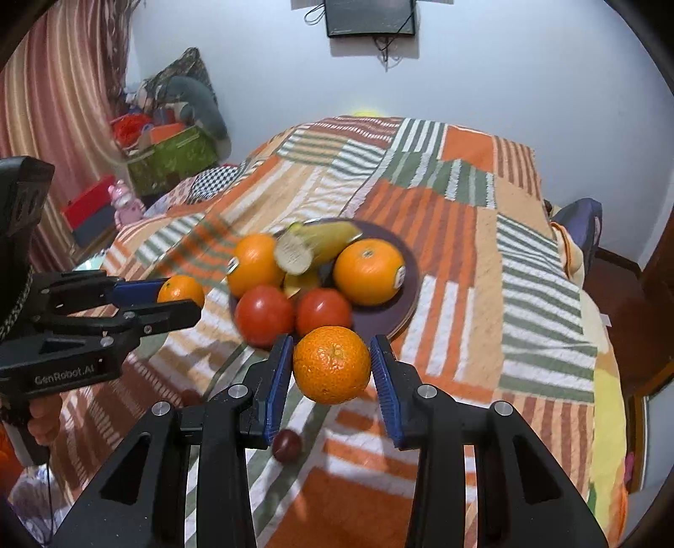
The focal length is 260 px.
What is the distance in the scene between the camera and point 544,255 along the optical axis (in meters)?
0.284

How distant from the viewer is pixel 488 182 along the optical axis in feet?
1.248

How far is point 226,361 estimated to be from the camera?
0.211m

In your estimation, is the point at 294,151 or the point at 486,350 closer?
the point at 486,350

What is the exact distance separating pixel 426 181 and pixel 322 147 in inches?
8.27

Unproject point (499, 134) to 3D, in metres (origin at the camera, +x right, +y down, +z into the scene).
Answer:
(0.807, -0.688, 0.896)

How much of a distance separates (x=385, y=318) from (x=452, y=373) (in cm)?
7.5

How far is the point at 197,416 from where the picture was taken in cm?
6.7

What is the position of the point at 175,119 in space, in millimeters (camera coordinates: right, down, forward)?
(-901, -933, 1114)

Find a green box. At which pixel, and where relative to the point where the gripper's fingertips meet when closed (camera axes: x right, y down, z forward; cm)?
(172, 158), offset (-87.1, -70.9, 101.4)

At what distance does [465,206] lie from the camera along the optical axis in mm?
349

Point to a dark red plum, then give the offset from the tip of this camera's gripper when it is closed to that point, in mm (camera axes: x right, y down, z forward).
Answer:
(286, 444), offset (-29, 72, 16)

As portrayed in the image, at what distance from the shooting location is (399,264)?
0.219 metres

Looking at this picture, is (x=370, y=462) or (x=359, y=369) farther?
(x=370, y=462)

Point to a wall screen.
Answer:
(371, 16)

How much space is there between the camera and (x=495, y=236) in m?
0.306

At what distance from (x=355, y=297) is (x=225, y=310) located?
137mm

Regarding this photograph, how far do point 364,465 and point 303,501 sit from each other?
1.90 inches

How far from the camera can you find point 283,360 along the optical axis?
0.334 ft

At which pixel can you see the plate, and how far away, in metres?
[406,304], 0.221 metres

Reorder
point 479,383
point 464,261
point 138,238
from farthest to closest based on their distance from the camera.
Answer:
point 138,238, point 464,261, point 479,383
